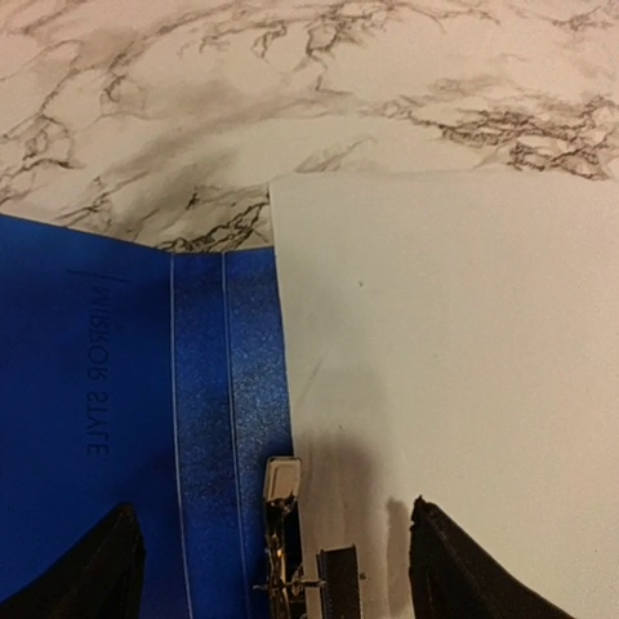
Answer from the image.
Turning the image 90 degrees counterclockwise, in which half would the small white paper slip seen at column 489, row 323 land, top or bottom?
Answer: top
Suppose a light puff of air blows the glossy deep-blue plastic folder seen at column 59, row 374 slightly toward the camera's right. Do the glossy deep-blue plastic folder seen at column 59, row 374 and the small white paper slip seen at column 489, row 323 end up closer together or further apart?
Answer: closer together
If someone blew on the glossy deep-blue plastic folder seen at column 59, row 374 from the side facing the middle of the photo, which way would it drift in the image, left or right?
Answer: left
